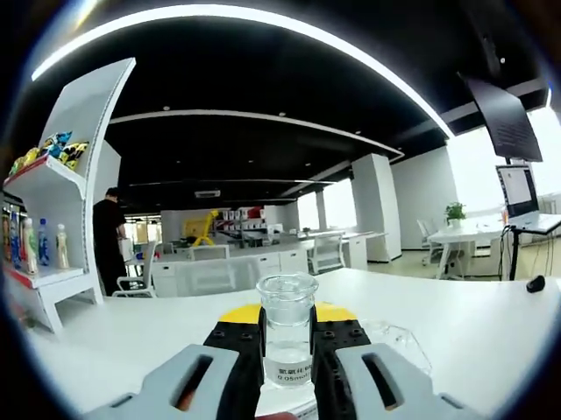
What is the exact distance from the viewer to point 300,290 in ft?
0.311

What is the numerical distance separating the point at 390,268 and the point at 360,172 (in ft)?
7.827

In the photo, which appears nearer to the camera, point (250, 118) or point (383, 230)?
point (250, 118)

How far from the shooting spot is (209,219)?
2.232 metres

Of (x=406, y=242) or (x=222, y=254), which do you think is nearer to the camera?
(x=222, y=254)

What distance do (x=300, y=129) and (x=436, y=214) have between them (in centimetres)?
382.3

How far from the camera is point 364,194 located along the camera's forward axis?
4.211 m

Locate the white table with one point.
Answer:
(456, 324)

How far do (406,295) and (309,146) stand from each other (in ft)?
11.931

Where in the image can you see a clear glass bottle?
(287,337)

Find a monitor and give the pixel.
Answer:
(500, 118)

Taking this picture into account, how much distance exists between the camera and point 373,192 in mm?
3945

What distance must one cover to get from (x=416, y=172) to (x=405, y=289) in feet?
15.649

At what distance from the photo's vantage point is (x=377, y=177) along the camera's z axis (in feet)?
12.636

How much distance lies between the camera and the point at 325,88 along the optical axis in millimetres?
2165

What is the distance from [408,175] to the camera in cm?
423.7

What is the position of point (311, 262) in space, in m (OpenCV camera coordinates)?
(0.348, 0.690, 2.482)

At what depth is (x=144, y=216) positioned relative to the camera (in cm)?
447.8

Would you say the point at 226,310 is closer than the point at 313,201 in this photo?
Yes

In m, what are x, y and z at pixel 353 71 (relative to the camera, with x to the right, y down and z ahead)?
(0.889, -1.872, 1.798)

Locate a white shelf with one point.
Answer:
[61, 219]
